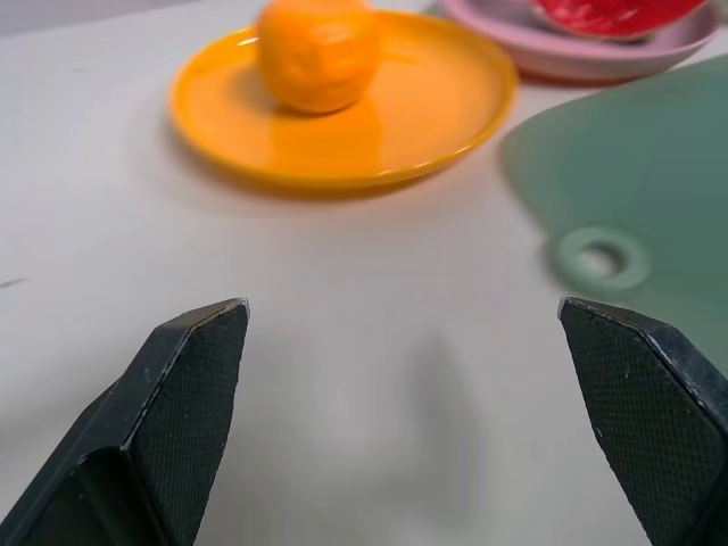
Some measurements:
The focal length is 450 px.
Give me the depth of pixel (693, 478). Tell me briefly.
Answer:
Pixel (693, 478) sits about 6.1cm away.
Where along the depth axis is pixel (340, 206), counting from the camera? Tell me briefly.
Answer:
Pixel (340, 206) sits about 21.5cm away.
What's the depth of pixel (675, 59) in this frame? Tell me briefly.
Answer:
Somewhere near 27.9cm.
Going by depth from the camera, is pixel (183, 181) the nearer one relative to pixel (587, 337)?
Answer:
no
Work out whether pixel (698, 414) or pixel (456, 85) is the more distant one. Tell me briefly.
Answer:
Farther: pixel (456, 85)
What distance separates pixel (340, 206) from pixel (587, 337)? Tell me briefly.
Answer:
Around 14.5cm.
Give me the direct distance from pixel (456, 85) to pixel (183, 181). Tell me briefly.
Answer:
I get 16.9cm.
